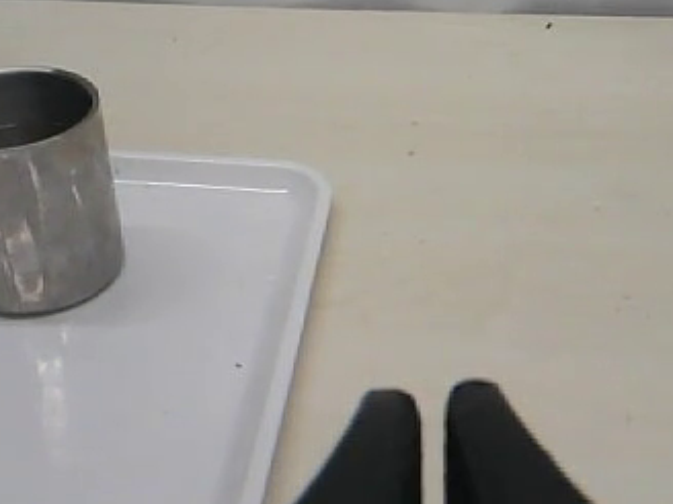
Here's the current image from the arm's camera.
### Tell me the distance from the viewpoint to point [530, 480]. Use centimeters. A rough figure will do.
9 centimeters.

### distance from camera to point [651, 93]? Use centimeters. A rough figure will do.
61 centimeters.

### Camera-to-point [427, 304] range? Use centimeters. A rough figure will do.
44 centimeters.

